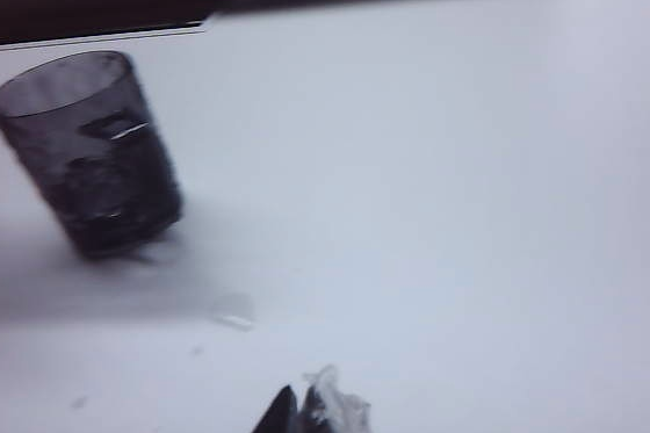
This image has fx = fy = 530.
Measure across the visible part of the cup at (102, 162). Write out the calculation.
Real size ≈ 12.3 cm
Opposite edges: (45, 63), (149, 242)
Size in pixels = √((149 - 45)² + (242 - 63)²) = 207 px
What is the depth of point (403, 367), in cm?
23.0
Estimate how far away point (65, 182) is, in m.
0.285
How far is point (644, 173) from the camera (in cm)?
30.6
